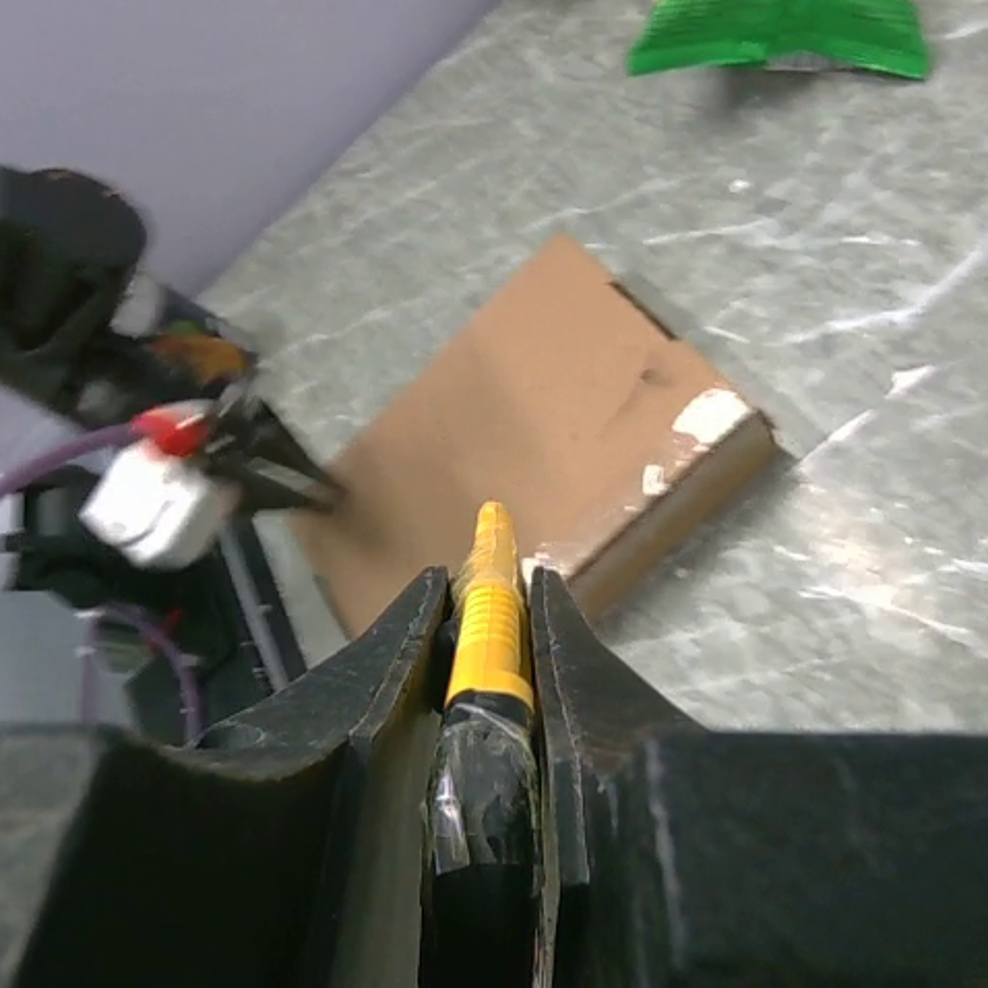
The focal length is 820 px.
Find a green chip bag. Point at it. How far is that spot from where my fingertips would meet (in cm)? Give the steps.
Where the fingertips would meet: at (488, 588), depth ≈ 14.9 cm
Green chip bag: at (761, 32), depth ≈ 49.2 cm
Forward = object depth - fingertip depth = 49.2 - 14.9 = 34.3 cm
Right of the fingertips ≈ 15.4 cm
Down from the fingertips ≈ -29.7 cm
Straight-line distance = √(forward² + right² + down²) = √(34.3² + 15.4² + (-29.7)²) = 47.9 cm
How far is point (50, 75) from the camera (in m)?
0.620
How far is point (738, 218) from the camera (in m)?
0.521
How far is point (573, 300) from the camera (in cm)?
48.5
